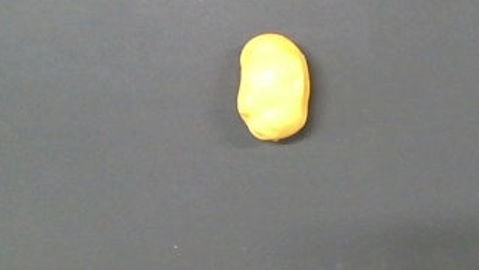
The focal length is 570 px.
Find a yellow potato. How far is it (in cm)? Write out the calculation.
Pixel: (276, 78)
Opposite edges: (273, 34), (273, 140)
Apparent size = 140 - 34 = 106 px
True size: about 9.4 cm
Distance = focal length * true size / apparent size = 570 * 9.4 / 106 = 50.5 cm
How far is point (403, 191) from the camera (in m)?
0.544
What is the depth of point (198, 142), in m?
0.544
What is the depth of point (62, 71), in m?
0.539
